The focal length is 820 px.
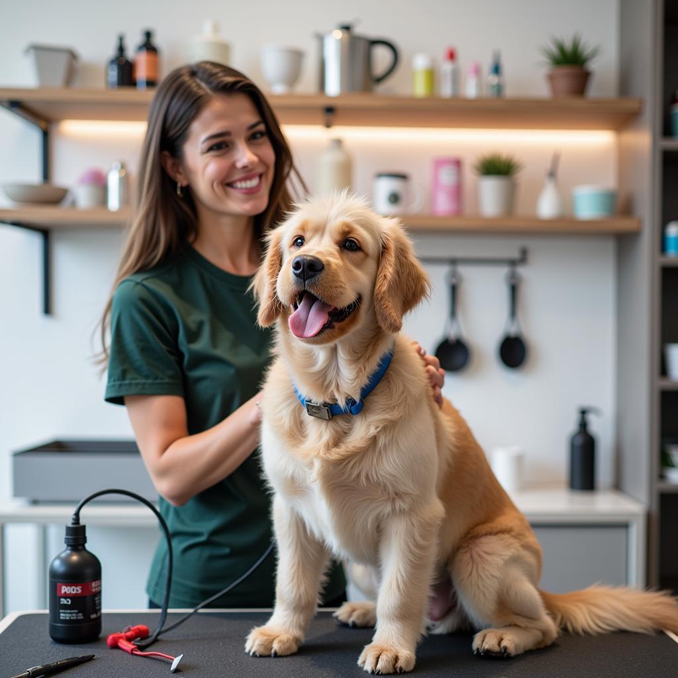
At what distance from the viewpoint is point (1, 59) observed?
312 cm

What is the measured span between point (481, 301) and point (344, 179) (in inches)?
29.7

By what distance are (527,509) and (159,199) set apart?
1643mm

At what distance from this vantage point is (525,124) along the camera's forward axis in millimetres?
3074

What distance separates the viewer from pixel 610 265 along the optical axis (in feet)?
10.5

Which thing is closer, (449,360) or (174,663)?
(174,663)

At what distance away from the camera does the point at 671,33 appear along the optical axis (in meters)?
3.10

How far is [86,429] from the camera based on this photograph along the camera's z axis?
3.17m

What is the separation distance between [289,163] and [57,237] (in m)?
1.69

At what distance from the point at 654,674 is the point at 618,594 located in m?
0.23

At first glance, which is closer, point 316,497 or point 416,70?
point 316,497

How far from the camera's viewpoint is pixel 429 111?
9.49 ft

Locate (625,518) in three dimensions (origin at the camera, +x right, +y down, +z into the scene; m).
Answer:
(0.96, 0.60, 2.75)

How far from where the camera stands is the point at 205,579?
1.61 m

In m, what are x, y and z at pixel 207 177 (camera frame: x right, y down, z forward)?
(-0.26, -0.32, 1.63)

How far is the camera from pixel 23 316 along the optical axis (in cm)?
318

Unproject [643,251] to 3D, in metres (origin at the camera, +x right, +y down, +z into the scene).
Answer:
(1.07, -0.31, 2.88)

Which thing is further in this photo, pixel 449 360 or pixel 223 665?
pixel 449 360

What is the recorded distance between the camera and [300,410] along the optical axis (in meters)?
1.29

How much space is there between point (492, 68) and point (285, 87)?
75 centimetres

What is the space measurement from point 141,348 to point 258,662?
637mm
